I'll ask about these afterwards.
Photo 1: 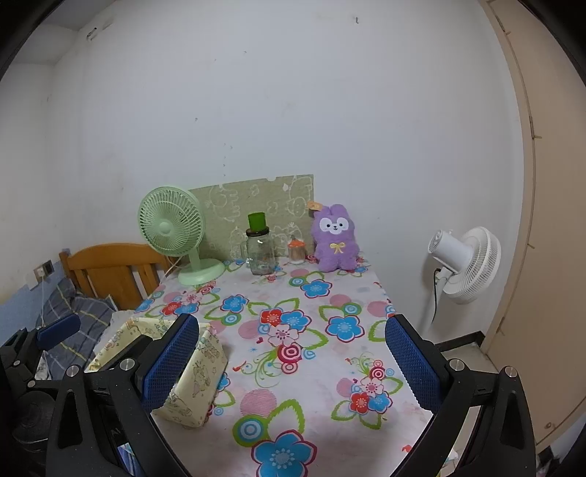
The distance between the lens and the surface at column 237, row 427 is 246 millimeters.
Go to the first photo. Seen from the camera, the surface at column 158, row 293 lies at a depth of 630 millimeters.
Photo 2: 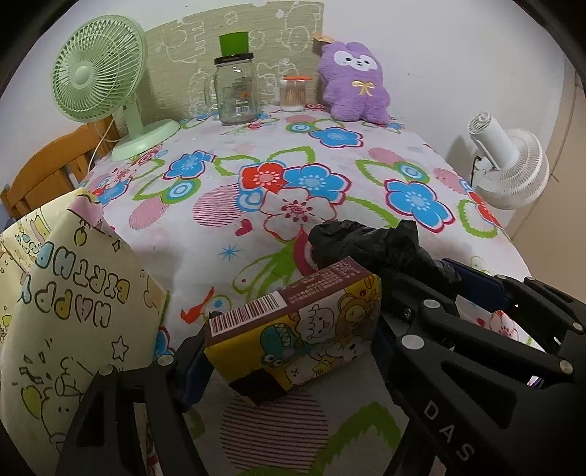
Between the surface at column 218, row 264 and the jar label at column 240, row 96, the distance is 326 millimeters.
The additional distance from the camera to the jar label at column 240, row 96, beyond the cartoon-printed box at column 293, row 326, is 233 millimeters.
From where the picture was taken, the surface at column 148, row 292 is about 115 millimeters away.
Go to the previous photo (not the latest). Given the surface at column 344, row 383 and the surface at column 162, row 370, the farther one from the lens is the surface at column 344, row 383.
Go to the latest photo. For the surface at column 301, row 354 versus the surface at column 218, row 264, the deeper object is the surface at column 218, row 264.
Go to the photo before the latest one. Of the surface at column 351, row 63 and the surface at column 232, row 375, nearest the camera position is the surface at column 232, row 375.
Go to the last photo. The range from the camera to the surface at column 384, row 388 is 102 millimeters.
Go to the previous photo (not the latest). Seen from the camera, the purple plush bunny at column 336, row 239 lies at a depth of 662 millimeters.
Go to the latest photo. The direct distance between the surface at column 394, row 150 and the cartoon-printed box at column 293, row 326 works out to 308 millimeters.
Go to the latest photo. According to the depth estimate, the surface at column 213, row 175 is 237 millimeters from the camera.
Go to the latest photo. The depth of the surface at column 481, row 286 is 94 millimeters.
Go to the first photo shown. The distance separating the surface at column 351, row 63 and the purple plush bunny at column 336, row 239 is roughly 617 millimeters.
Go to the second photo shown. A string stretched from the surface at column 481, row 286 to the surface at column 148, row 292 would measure 195 millimeters.
